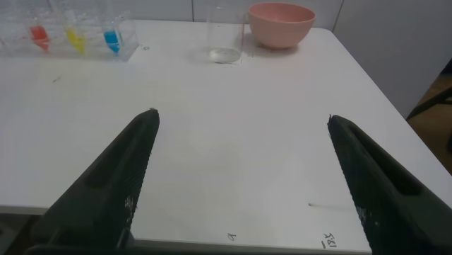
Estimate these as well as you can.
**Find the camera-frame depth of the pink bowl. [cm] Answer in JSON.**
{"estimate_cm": 45.3}

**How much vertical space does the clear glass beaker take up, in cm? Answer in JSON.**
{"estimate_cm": 9.5}

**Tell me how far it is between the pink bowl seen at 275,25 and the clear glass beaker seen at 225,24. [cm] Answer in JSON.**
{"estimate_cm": 10.5}

